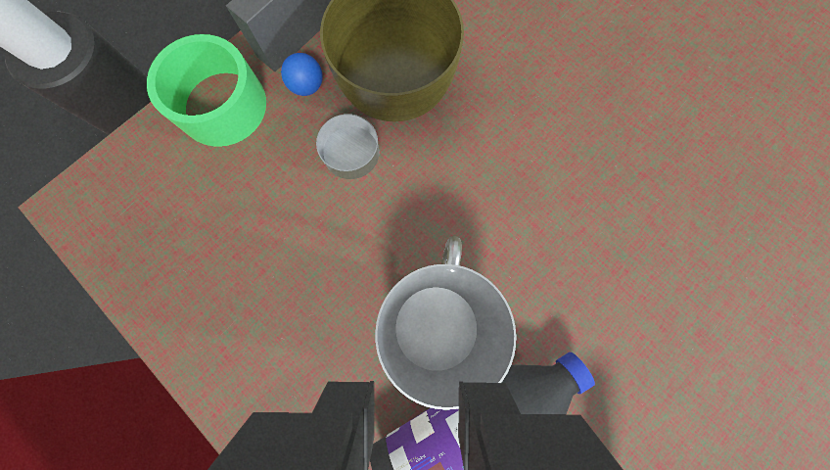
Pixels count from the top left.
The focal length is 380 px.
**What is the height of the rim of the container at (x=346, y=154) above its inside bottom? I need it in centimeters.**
2

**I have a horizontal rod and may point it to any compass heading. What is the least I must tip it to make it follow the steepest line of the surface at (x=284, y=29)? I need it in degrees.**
90

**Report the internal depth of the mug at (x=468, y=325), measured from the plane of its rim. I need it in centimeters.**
11

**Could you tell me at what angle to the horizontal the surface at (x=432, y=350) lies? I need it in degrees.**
0

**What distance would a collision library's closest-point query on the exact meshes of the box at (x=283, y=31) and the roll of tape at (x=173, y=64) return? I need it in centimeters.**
2

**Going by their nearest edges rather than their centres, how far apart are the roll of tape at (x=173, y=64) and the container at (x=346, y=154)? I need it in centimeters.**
7

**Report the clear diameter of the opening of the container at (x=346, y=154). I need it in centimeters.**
6

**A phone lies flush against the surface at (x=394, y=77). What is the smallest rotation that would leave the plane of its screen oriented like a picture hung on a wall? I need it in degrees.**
90

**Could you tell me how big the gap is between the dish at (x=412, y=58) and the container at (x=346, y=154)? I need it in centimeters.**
1

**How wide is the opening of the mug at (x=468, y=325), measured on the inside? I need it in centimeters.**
9

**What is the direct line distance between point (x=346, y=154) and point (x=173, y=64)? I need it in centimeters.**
18

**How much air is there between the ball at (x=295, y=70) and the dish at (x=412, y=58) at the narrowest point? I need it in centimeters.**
1

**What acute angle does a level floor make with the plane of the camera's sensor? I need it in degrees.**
12

